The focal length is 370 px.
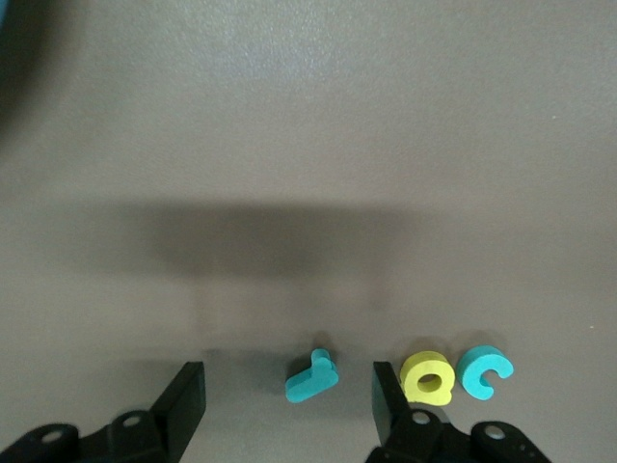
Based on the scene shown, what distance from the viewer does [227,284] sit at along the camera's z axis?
0.516ft

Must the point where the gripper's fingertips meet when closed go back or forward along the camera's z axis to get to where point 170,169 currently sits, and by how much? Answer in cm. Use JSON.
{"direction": "back", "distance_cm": 2.2}

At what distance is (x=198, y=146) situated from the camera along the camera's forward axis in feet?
0.464

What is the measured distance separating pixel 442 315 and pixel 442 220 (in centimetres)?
4.5

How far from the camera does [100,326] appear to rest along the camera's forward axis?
15.7 cm

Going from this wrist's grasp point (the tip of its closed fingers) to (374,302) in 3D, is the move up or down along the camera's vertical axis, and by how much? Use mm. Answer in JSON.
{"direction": "up", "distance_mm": 33}

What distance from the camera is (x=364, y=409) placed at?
181mm

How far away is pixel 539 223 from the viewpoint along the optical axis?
0.163 metres

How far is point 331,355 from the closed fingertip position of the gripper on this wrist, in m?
0.022

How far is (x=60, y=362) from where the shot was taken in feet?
0.523

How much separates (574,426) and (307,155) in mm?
199

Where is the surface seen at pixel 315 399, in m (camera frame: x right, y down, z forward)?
(0.002, 0.078, 0.177)

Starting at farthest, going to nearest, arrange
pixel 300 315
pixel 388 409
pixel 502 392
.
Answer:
pixel 502 392 > pixel 300 315 > pixel 388 409

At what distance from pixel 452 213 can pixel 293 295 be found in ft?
0.250

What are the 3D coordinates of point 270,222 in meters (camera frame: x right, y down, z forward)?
(-0.017, -0.005, 0.152)

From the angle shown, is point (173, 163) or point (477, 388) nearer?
point (173, 163)

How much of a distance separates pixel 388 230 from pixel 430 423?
0.249ft

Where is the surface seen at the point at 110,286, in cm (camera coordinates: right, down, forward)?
(-8.3, 2.1, 15.3)

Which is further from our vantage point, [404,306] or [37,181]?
[404,306]

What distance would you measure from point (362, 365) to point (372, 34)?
0.458ft

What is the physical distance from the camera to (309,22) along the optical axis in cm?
13.4

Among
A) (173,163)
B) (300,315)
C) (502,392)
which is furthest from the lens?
(502,392)

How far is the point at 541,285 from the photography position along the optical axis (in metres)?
0.171

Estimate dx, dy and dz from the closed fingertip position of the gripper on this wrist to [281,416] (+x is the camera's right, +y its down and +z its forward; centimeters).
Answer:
(-0.4, 2.4, 1.3)

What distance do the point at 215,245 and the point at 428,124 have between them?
0.321ft

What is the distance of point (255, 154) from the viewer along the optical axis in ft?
0.473
